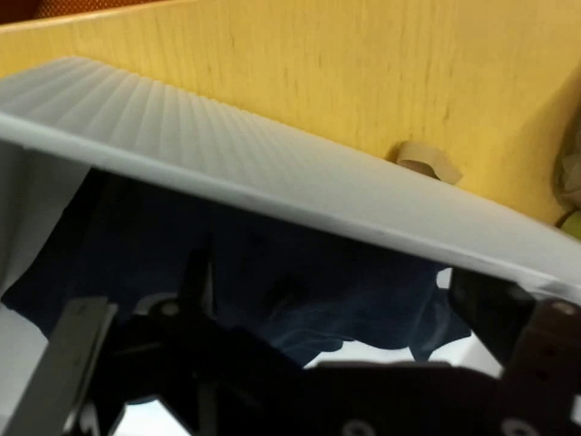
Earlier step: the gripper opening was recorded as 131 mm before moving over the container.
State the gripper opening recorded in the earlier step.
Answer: The recorded gripper opening was 131 mm.
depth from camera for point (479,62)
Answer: ~27.3 centimeters
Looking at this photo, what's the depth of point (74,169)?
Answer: ~23.0 centimeters
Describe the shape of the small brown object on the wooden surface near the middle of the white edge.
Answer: It is curved, like a piece of a roll or a bent strip.
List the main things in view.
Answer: In view are a white container with a ribbed side, a dark navy cloth, a light wooden surface, a small brown curved object, and dark gripper parts.
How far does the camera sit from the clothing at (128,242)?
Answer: ~23.5 centimeters
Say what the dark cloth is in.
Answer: A white container
